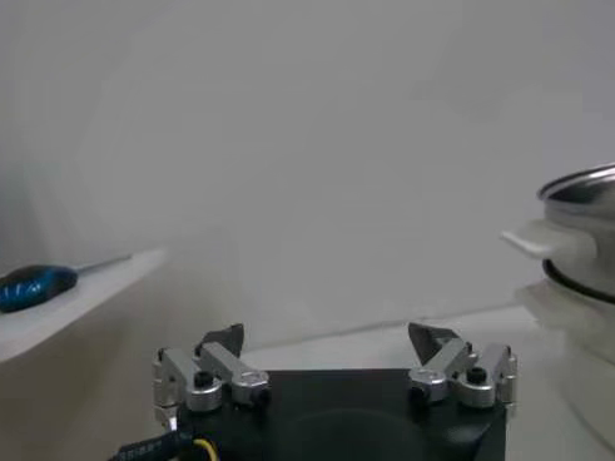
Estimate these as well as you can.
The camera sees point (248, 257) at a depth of 677 millimetres.
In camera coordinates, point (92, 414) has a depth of 754 millimetres.
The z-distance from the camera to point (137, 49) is 633 millimetres.
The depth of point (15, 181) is 684 millimetres.
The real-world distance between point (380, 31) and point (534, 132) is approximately 272 millimetres.
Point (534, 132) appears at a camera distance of 610 millimetres.
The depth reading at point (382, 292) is 673 millimetres.
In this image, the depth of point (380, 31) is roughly 602 millimetres.
